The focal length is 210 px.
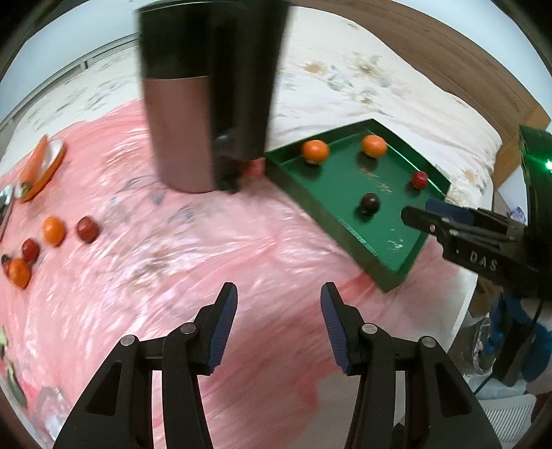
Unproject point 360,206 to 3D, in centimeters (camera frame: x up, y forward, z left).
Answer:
(3.7, 27.0, -11.2)

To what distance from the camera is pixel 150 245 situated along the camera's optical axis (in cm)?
19.7

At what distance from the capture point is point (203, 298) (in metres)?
0.18

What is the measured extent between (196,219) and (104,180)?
174 mm

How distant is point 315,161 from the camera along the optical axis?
0.28 m

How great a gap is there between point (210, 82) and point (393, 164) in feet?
1.13

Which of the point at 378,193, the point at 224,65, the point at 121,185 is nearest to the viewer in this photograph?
the point at 224,65

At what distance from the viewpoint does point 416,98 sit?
0.47m

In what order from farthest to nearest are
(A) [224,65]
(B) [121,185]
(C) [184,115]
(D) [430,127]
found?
1. (D) [430,127]
2. (B) [121,185]
3. (C) [184,115]
4. (A) [224,65]

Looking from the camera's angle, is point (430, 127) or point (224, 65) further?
point (430, 127)

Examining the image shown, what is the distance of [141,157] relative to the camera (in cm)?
26.0

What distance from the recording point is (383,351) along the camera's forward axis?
0.200ft

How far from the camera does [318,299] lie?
0.619ft

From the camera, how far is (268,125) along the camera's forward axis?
6.20 inches

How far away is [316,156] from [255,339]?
237mm

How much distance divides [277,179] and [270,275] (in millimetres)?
122

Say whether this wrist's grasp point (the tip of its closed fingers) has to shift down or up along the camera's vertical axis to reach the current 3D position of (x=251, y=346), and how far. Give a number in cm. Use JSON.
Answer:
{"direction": "down", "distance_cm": 6.1}

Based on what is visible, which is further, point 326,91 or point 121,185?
point 326,91

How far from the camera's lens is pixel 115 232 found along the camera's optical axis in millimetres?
196

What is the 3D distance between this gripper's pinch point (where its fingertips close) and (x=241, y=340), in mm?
72

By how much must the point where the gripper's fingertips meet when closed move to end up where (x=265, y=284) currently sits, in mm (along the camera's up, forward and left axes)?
(-13, 63, 11)

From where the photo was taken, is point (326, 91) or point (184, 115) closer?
point (184, 115)

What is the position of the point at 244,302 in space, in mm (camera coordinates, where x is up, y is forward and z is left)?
(-62, 182, 29)

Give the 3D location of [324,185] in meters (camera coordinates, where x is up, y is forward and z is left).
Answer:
(0.065, 0.280, -0.065)

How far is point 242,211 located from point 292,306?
121 mm

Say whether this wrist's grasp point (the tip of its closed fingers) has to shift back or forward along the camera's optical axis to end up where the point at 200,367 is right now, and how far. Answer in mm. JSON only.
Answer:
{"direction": "back", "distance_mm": 69}

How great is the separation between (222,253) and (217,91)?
0.16m
